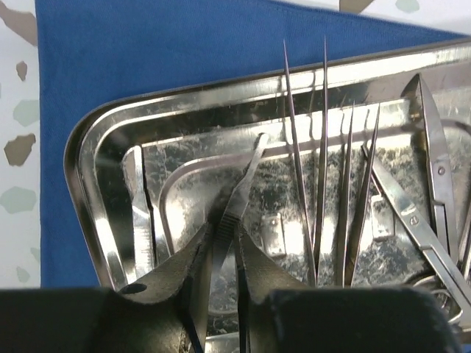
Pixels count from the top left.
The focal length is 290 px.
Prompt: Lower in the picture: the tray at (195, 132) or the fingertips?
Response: In the picture, the fingertips appear lower than the tray at (195, 132).

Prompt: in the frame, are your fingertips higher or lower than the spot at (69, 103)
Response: The fingertips are lower in the frame.

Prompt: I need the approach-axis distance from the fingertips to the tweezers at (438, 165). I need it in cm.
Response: In the pointing direction, the distance still to close between the jaws and the tweezers at (438, 165) is 2.0 centimetres.

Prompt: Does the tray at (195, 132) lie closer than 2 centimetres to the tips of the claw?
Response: No.

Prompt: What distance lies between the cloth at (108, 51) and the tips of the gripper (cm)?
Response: The straight-line distance between the gripper tips and the cloth at (108, 51) is 10.0 centimetres.

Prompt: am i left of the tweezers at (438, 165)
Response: Yes.

